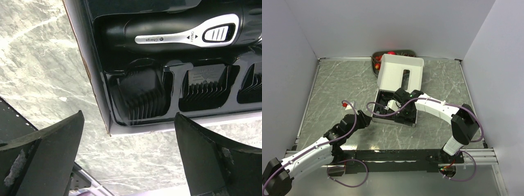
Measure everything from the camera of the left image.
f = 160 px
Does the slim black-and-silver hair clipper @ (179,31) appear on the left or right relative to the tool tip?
right
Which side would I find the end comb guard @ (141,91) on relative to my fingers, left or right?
right
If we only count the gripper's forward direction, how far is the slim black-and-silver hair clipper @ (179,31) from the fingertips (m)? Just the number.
0.031
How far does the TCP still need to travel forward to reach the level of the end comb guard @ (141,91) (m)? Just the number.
0.023
